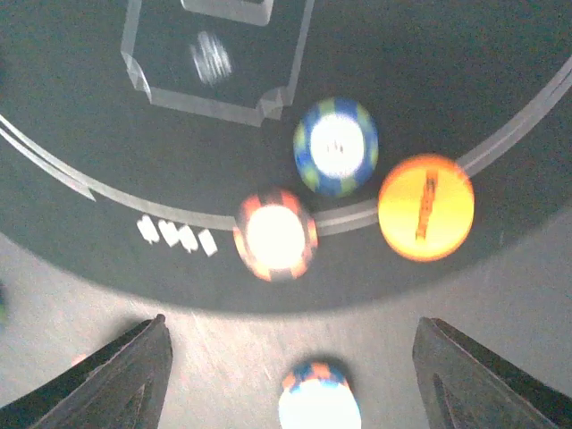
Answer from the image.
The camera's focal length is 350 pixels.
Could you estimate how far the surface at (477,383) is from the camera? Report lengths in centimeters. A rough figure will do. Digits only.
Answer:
6
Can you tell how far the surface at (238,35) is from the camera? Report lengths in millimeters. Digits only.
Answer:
176
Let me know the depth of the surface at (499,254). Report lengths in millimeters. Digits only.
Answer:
185
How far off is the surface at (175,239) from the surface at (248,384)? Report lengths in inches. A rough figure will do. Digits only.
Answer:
4
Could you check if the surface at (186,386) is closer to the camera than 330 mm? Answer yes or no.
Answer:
yes
